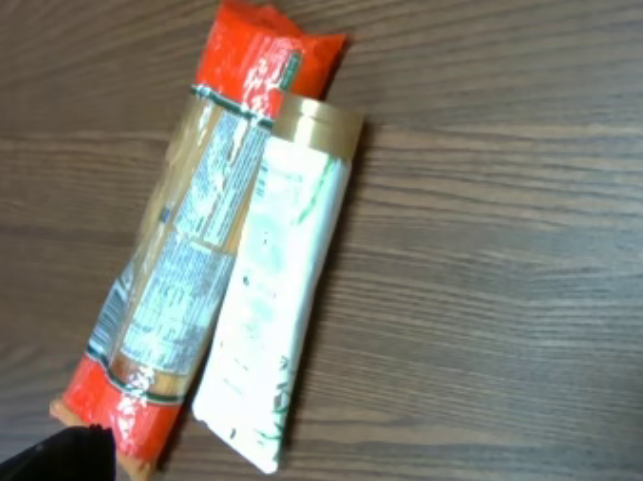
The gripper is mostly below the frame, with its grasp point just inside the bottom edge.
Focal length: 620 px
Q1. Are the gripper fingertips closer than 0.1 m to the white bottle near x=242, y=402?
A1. No

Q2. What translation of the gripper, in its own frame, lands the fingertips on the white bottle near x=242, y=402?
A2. 0.096 m to the left; 0.168 m down; 0.216 m forward

